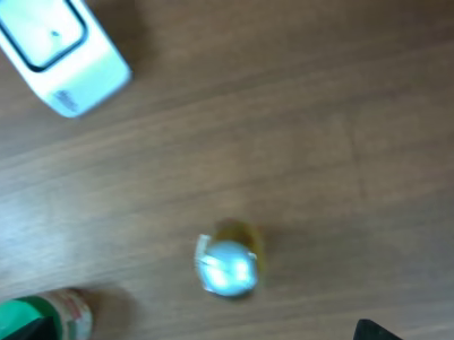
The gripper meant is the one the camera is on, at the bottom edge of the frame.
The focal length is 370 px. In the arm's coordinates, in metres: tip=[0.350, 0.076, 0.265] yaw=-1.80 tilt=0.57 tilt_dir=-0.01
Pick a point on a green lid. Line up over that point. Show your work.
Green lid: pixel (17, 312)
Where the gripper would land: (232, 290)
Error right in the picture ≈ -0.186 m
Error up in the picture ≈ -0.030 m
Picture right, in the arm's axes = (cos(yaw), sin(yaw)) = (cos(-1.80), sin(-1.80)) = (-0.227, -0.974)
Picture up, in the arm's axes = (-sin(yaw), cos(yaw)) = (0.974, -0.227)
Move = error right × picture right + error up × picture up = -0.186 × (-0.227, -0.974) + (-0.030) × (0.974, -0.227) = (0.013, 0.188) m
Target = tip + move = (0.350, 0.076) + (0.013, 0.188) = (0.363, 0.264) m
Length of the move = √(0.013² + 0.188²) = 0.188 m
Lined up before the move (within 0.02 m)? 0.188 ≥ 0.02, so no
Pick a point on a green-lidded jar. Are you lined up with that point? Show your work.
Green-lidded jar: pixel (60, 304)
Where the gripper would land: (232, 290)
Error right in the picture ≈ -0.165 m
Error up in the picture ≈ -0.027 m
Picture right, in the arm's axes = (cos(yaw), sin(yaw)) = (cos(-1.80), sin(-1.80)) = (-0.227, -0.974)
Picture up, in the arm's axes = (-sin(yaw), cos(yaw)) = (0.974, -0.227)
Move = error right × picture right + error up × picture up = -0.165 × (-0.227, -0.974) + (-0.027) × (0.974, -0.227) = (0.011, 0.167) m
Target = tip + move = (0.350, 0.076) + (0.011, 0.167) = (0.361, 0.243) m
Length of the move = √(0.011² + 0.167²) = 0.167 m
Lined up (within 0.02 m)? 0.167 ≥ 0.02, so no
